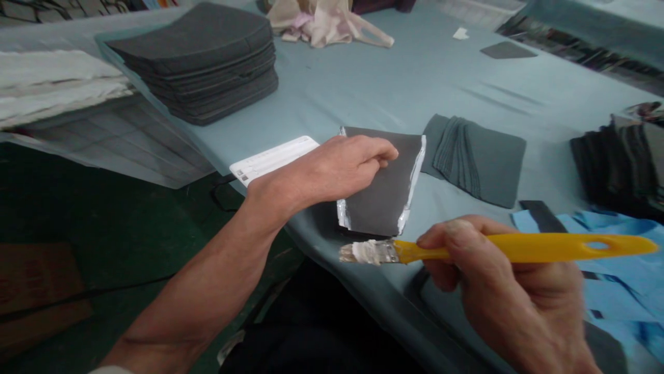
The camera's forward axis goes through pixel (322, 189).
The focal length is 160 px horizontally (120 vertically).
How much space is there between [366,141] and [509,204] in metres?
0.327

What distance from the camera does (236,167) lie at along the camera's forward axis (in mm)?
241

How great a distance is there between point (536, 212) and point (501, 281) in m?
0.336

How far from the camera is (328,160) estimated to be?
129mm

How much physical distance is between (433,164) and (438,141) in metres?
0.084

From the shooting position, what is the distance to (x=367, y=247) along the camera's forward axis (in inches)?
5.92

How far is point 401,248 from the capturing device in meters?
0.132

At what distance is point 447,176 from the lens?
11.58 inches

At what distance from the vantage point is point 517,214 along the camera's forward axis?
0.273 m

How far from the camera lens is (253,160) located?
24.9cm

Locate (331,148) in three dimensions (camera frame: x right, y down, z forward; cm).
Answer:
(0.8, -4.6, 14.0)

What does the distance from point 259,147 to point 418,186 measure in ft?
0.966

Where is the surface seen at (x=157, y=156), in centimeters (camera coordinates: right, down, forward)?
(-74.8, -19.8, 75.1)

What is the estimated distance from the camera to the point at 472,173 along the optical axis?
0.294 metres

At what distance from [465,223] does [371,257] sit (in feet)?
0.267

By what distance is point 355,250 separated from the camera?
15.6 centimetres

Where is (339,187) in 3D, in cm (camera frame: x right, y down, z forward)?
(1.4, -0.2, 13.1)
